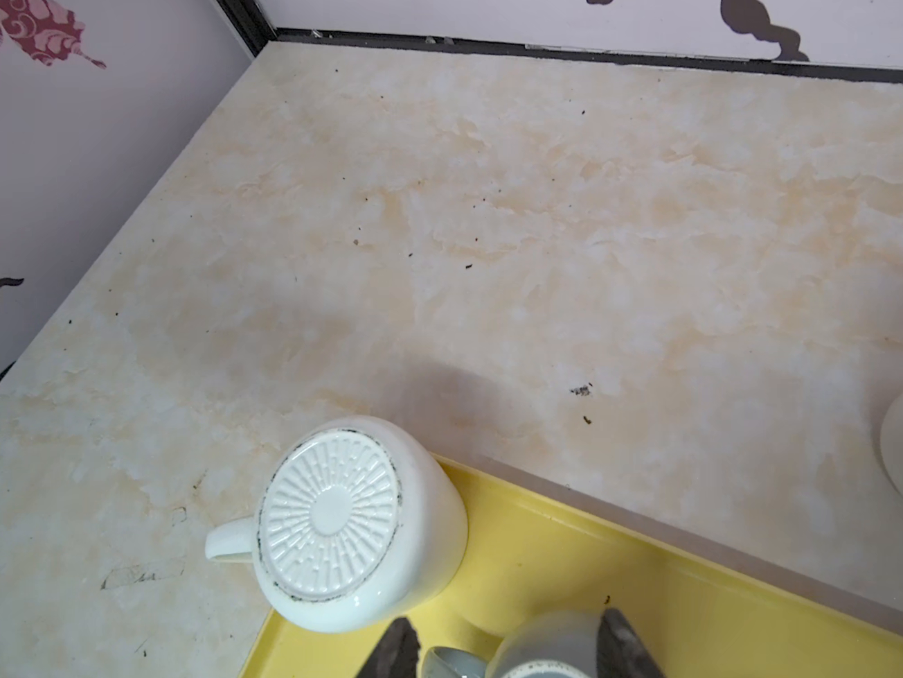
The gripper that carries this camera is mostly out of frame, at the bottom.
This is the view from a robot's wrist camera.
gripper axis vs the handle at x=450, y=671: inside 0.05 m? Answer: no
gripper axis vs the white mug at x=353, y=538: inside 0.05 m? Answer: no
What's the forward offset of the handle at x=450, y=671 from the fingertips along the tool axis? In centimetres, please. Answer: 6.5 cm from the fingertips.
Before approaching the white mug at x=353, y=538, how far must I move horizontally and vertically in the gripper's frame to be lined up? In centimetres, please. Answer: It's 6.9 cm left and 6.5 cm down.
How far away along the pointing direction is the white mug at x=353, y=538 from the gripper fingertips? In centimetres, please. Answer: Around 9.3 cm forward.
